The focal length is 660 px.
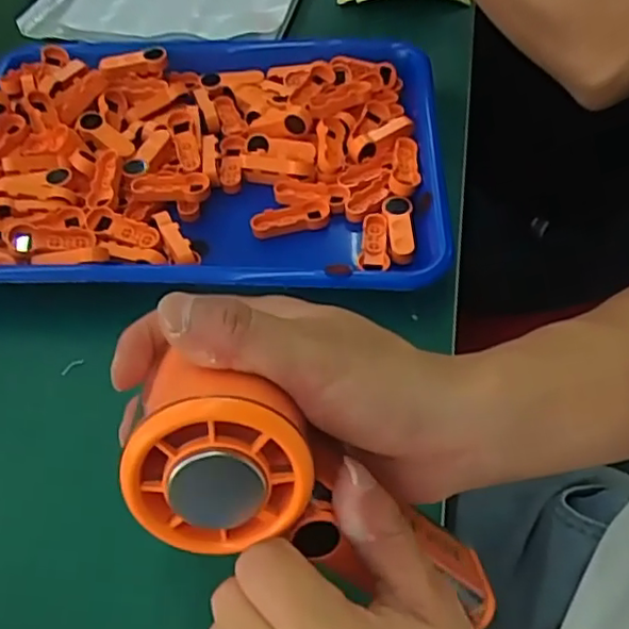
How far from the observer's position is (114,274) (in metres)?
0.368

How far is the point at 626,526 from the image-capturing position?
362 millimetres

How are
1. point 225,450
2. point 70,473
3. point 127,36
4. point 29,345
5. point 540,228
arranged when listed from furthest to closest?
point 540,228 > point 127,36 > point 29,345 > point 70,473 > point 225,450

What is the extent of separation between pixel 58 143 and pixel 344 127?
7.64 inches

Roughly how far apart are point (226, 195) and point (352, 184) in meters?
0.085

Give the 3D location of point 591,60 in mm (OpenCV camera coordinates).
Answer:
(183, -168, 454)

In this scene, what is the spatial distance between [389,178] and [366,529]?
0.946ft

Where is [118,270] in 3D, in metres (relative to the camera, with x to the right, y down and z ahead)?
(-0.111, -0.024, 0.368)

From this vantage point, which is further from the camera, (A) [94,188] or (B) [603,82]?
(B) [603,82]

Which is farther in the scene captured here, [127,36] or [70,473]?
[127,36]

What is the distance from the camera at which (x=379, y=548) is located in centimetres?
20.3

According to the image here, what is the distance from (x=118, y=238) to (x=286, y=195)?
112 mm

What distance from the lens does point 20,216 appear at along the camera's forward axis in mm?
403

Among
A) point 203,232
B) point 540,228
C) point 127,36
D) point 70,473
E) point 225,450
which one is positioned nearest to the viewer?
point 225,450

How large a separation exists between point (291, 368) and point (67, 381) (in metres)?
0.205

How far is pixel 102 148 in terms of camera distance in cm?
44.4

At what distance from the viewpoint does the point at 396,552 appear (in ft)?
0.665

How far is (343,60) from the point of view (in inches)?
19.55

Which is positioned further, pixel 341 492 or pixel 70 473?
pixel 70 473

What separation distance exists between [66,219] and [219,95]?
0.162 meters

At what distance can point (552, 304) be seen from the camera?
761 mm

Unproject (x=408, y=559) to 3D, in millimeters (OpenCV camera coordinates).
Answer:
(29, 76, 202)

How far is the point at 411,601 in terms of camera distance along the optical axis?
200mm
